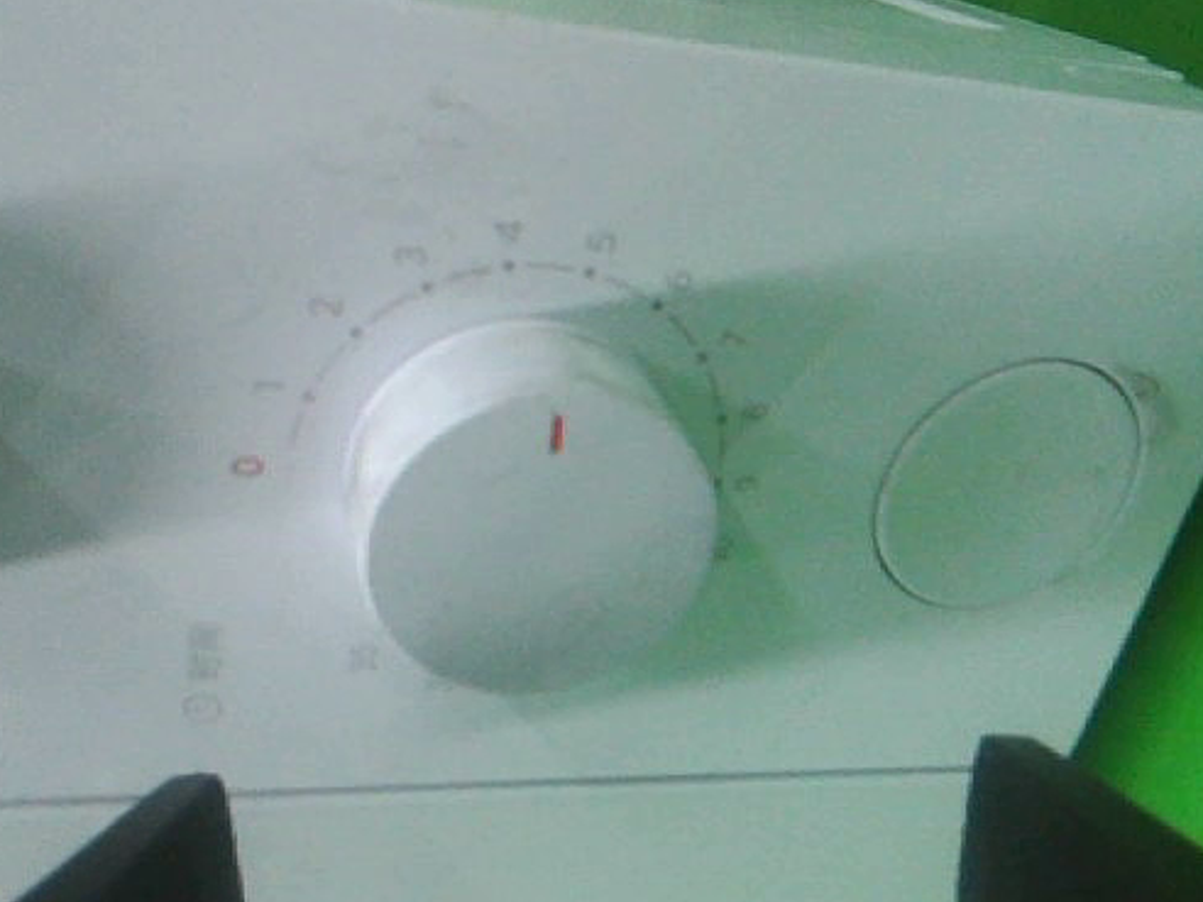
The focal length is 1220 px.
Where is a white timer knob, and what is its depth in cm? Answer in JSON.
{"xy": [534, 504], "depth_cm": 11.9}
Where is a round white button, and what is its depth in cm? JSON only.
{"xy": [1008, 482], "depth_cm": 14.9}
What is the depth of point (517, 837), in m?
0.163
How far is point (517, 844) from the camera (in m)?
0.164
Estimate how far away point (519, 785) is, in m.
0.158
